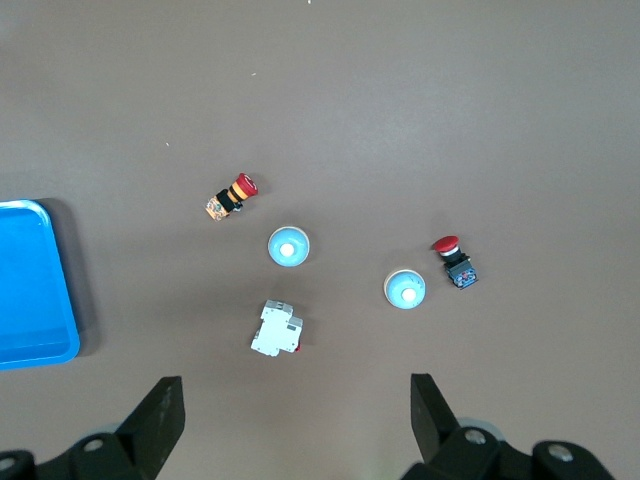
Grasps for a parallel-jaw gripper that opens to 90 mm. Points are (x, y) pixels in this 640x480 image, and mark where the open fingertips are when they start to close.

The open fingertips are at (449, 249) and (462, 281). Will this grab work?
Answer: No

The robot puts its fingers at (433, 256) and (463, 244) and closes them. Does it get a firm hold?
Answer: Yes

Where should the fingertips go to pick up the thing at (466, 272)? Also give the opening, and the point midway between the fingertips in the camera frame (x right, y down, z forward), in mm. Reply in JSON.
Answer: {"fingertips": [[437, 269], [470, 252]], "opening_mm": 58, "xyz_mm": [206, 30, 605]}

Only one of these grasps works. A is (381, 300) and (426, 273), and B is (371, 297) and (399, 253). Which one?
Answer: A

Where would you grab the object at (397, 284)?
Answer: [[382, 300], [425, 272]]

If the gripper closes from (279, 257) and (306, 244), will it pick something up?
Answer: No

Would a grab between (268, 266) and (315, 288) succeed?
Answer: No

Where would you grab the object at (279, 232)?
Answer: [[266, 234], [313, 256]]

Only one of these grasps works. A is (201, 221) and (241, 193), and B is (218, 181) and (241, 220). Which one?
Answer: B

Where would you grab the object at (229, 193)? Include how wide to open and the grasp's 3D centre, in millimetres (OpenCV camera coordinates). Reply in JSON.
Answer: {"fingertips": [[221, 183], [246, 212]], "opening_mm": 58, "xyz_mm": [-134, -66, 590]}

